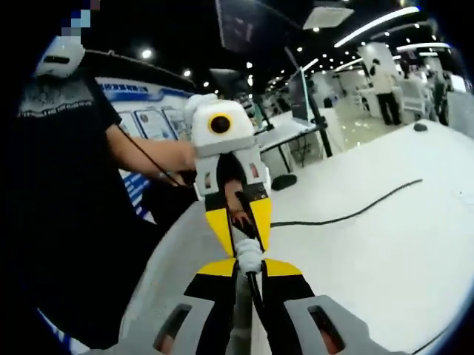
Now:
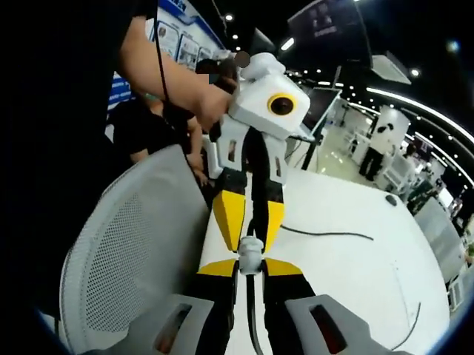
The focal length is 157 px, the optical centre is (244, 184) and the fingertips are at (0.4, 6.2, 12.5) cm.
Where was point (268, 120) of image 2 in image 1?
[223, 141]
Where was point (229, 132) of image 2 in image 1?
[203, 168]
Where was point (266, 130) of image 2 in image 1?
[231, 148]
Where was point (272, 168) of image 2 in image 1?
[249, 174]
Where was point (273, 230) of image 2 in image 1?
[265, 226]
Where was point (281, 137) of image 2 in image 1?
[245, 145]
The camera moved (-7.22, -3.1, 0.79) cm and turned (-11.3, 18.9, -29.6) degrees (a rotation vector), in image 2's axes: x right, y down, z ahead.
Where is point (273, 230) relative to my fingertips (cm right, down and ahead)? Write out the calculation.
In image 1: (265, 226)
Lens distortion: small
Corrected for the turn = (265, 226) rotated by (11.3, -18.9, 29.6) degrees = (199, 187)
Parallax in x = 199 − 273 = -74 px
Pixels from centre = 199 − 244 = -45 px
Depth = (focal length × move right − pixels from centre × move ahead) / parallax = (157 × (-7.22) − (-45) × 0.79) / (-74) = (-1133.54 − (-35.55)) / (-74) = -1097.99 / (-74) = 14.8 cm
Right of the camera ≈ 2.9 cm
Down from the camera ≈ 4.5 cm
From the fingertips = (right, down, depth) − fingertips = (2.9, 4.5, 14.8) − (0.4, 6.2, 12.5) = (2.5, -1.7, 2.3) cm
Between the fingers? no
